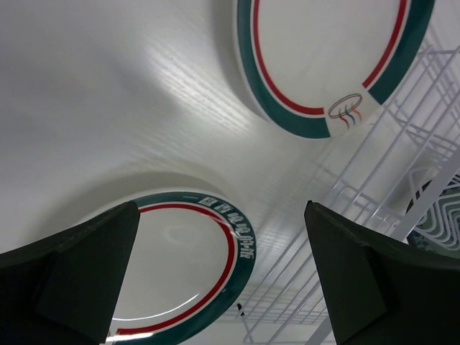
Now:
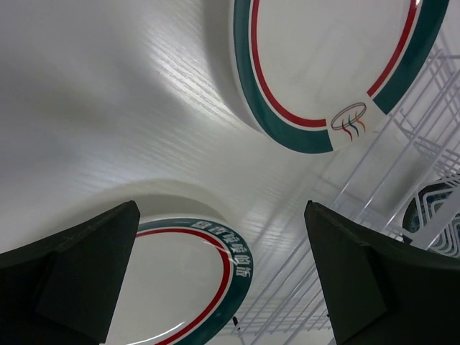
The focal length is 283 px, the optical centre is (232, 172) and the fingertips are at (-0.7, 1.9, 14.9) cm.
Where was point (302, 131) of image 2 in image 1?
[302, 117]
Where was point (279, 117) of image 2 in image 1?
[280, 104]
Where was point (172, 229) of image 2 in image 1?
[178, 204]
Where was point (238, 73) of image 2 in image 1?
[242, 62]
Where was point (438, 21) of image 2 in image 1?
[425, 18]
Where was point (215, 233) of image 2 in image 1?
[220, 211]
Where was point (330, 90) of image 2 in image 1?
[328, 81]
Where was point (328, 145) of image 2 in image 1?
[326, 132]
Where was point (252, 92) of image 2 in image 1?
[255, 80]
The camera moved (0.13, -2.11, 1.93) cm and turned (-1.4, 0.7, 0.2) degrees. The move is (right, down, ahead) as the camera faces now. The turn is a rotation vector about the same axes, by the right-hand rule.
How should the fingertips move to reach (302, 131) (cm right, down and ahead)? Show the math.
In image 1: (302, 117)
Lens distortion: small
Corrected for the turn = (302, 117) rotated by (1.4, -0.7, -0.2) degrees = (298, 110)
Shift in y = 110 - 131 = -21 px
Pixels from centre = 110 - 172 = -62 px
Depth = (focal length * move down - pixels from centre * move ahead) / shift = (283 * (-2.11) - (-62) * 1.93) / (-21) = (-597.13 - (-119.66)) / (-21) = -477.47 / (-21) = 22.7 cm
Right of the camera = (x - centre x) * depth / focal length = (302 - 232) * 22.7 / 283 = 5.6 cm
Down from the camera = (y - centre y) * depth / focal length = (131 - 172) * 22.7 / 283 = -3.3 cm
From the fingertips = (right, down, depth) - fingertips = (5.6, -3.3, 22.7) - (-0.7, 1.9, 14.9) = (6.3, -5.2, 7.8) cm
Between the fingers? no
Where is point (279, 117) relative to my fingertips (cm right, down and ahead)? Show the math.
In image 1: (280, 104)
Lens distortion: small
Corrected for the turn = (280, 104) rotated by (1.4, -0.7, -0.2) degrees = (276, 97)
Shift in y = 97 - 117 = -20 px
Pixels from centre = 97 - 172 = -75 px
Depth = (focal length * move down - pixels from centre * move ahead) / shift = (283 * (-2.11) - (-75) * 1.93) / (-20) = (-597.13 - (-144.75)) / (-20) = -452.38 / (-20) = 22.6 cm
Right of the camera = (x - centre x) * depth / focal length = (279 - 232) * 22.6 / 283 = 3.8 cm
Down from the camera = (y - centre y) * depth / focal length = (117 - 172) * 22.6 / 283 = -4.4 cm
From the fingertips = (right, down, depth) - fingertips = (3.8, -4.4, 22.6) - (-0.7, 1.9, 14.9) = (4.5, -6.3, 7.7) cm
Between the fingers? no
